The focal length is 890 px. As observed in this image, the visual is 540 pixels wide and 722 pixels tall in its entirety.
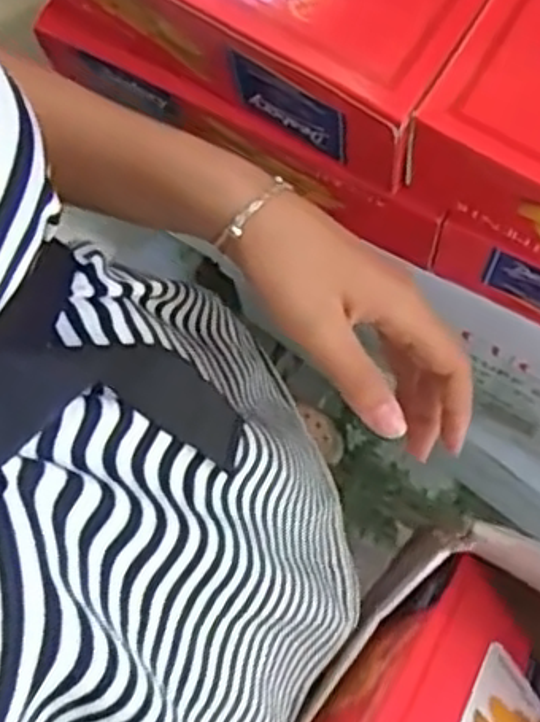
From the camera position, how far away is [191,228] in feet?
1.337

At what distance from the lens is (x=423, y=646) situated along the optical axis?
0.671m

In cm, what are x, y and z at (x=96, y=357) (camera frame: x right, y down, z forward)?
(-5.1, -0.2, 27.4)

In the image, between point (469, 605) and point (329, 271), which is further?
point (469, 605)

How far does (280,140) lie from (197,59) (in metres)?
0.064

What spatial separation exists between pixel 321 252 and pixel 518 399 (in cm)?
34.4

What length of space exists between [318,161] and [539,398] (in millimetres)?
262

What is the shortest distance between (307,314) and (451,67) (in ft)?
0.437

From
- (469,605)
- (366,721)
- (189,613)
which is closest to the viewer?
(189,613)

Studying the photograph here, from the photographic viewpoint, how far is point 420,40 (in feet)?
1.290

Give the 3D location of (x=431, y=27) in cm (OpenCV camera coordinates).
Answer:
(7.4, -15.4, 39.5)

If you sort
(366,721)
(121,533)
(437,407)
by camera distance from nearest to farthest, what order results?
(121,533), (437,407), (366,721)

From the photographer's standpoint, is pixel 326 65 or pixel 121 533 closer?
pixel 121 533

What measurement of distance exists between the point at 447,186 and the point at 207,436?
0.184m

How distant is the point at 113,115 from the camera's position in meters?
0.392

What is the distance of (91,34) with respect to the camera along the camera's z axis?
50.9cm

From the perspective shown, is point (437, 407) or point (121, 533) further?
point (437, 407)

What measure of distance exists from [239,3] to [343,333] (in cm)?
16.2

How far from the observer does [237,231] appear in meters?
0.374

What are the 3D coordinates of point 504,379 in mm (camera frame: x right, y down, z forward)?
(169, 13, 643)

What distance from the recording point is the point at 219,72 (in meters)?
0.459

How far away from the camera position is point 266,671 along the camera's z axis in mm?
472

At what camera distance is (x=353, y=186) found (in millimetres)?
494
